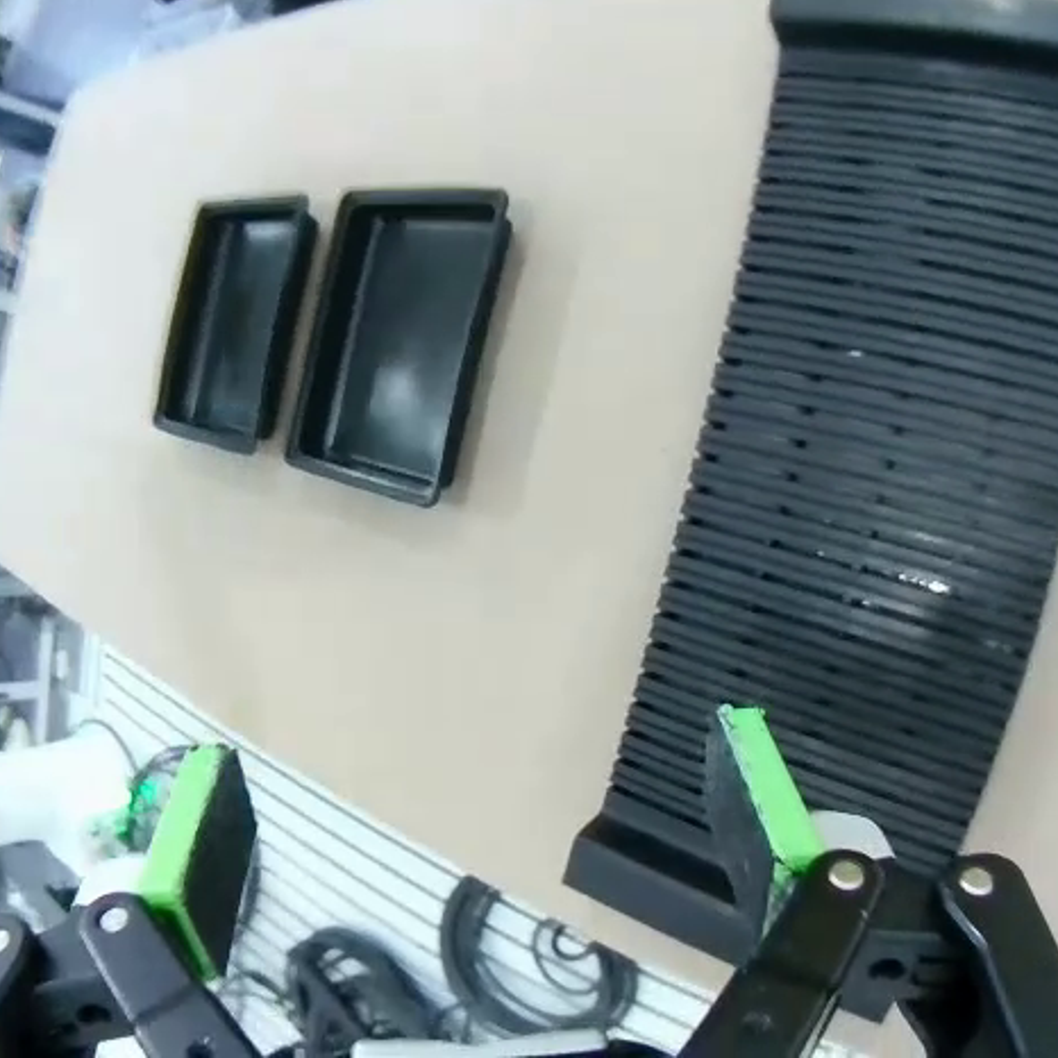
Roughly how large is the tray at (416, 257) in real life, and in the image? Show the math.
Physical span ≈ 18.9 cm
Opposite edges: (362, 487), (432, 190)
Span in the image = √((432 − 362)² + (487 − 190)²) = 305 px
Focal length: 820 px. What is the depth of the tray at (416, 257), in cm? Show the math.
Depth = focal length × physical span ÷ span in the image = 820 × 18.9 ÷ 305 = 50.8 cm
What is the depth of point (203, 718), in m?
0.851
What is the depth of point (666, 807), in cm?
39.3
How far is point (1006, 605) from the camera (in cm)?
31.3
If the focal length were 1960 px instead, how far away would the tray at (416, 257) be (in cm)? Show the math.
Depth = focal length × physical span ÷ span in the image = 1960 × 18.9 ÷ 305 = 121.5 cm
